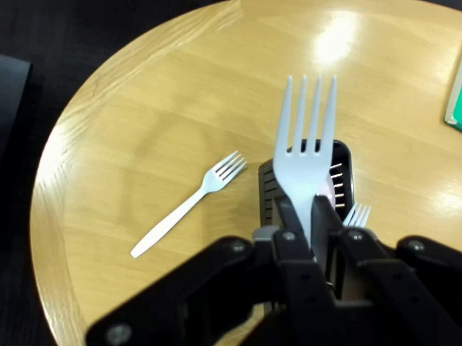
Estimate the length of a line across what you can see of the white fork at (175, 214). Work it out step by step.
True span: about 17.3 cm
Endpoints: (131, 255), (241, 156)
Span in pixels = sqrt((241 - 131)^2 + (255 - 156)^2) = 148 px
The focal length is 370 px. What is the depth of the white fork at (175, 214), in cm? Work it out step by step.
Distance = focal length * true span / span in pixels = 370 * 17.3 / 148 = 43.2 cm
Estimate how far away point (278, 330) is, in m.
0.087
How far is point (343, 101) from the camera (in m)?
0.509
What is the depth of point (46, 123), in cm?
92.8
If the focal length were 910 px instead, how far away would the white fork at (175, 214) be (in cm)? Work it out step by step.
Distance = focal length * true span / span in pixels = 910 * 17.3 / 148 = 106.4 cm
